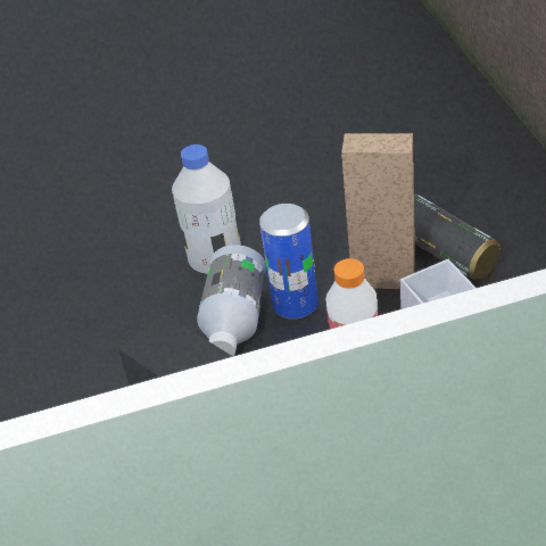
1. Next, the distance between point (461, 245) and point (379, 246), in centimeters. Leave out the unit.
9.8
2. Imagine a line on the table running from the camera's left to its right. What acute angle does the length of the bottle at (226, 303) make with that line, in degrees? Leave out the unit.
83
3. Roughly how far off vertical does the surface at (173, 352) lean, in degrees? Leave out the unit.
90
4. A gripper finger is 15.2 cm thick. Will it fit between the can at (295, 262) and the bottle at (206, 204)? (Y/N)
N
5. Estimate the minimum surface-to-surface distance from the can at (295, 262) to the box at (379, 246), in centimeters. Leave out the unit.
4.4
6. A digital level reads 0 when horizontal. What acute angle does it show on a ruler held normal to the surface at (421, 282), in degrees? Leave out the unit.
0
